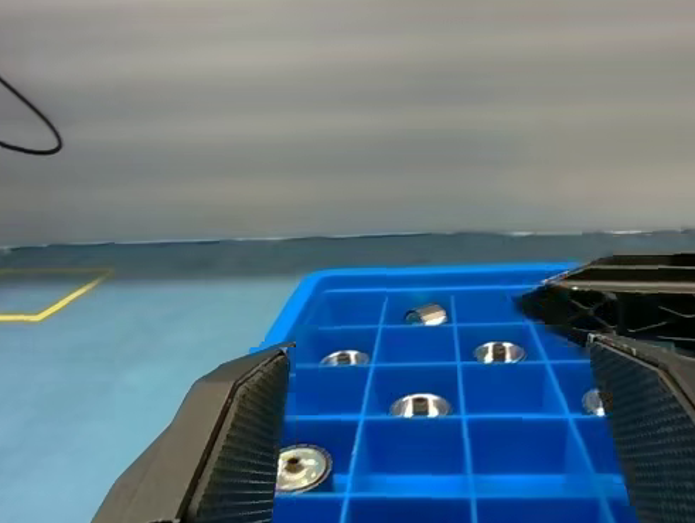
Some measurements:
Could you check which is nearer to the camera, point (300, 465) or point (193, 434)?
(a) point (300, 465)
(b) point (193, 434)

(b) point (193, 434)

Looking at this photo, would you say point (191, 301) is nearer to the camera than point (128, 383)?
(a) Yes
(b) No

(b) No

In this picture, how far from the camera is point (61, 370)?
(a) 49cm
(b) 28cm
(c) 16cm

(a) 49cm

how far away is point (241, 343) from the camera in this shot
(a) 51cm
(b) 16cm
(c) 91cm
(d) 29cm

(a) 51cm

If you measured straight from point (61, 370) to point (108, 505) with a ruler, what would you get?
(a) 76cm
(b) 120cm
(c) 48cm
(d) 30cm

(c) 48cm

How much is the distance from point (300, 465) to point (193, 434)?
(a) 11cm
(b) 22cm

(b) 22cm

